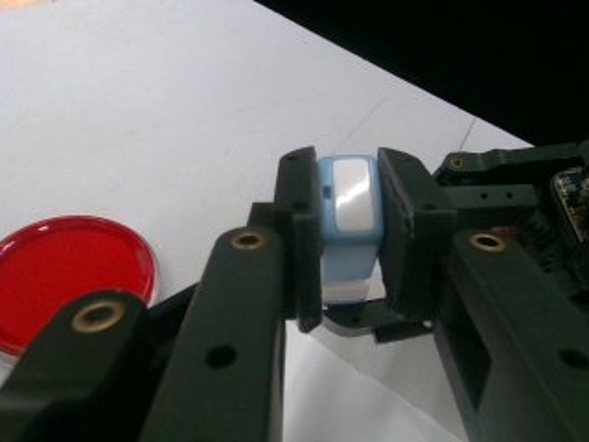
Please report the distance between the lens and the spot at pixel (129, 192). 25.1 cm
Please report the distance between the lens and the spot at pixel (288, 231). 8.6 cm
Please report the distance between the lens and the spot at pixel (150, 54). 35.2 cm
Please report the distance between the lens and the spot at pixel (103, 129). 28.0 cm
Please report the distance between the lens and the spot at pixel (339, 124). 35.8 cm
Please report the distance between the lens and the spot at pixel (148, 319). 6.6 cm
